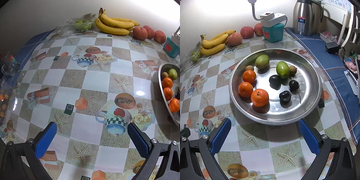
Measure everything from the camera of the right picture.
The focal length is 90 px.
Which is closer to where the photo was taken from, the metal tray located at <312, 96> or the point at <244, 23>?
The metal tray located at <312, 96>
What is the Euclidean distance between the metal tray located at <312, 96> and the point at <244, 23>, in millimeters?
Approx. 498 millimeters
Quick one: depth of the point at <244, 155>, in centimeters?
Approx. 14 centimeters
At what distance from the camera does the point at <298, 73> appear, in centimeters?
Approx. 24 centimeters
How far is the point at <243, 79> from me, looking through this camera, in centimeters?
Approx. 21 centimeters
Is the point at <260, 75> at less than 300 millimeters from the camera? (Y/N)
Y
